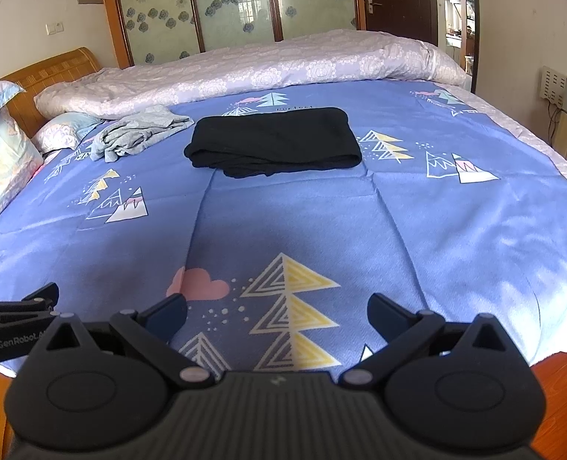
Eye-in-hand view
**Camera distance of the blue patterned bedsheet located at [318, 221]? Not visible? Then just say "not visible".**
approximately 32.7 cm

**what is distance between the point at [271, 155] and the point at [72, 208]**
approximately 41.1 cm

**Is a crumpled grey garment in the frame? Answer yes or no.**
yes

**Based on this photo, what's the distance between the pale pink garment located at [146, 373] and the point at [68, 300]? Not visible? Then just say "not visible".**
not visible

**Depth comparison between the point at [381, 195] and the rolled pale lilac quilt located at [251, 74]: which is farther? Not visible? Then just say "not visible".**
the rolled pale lilac quilt located at [251, 74]

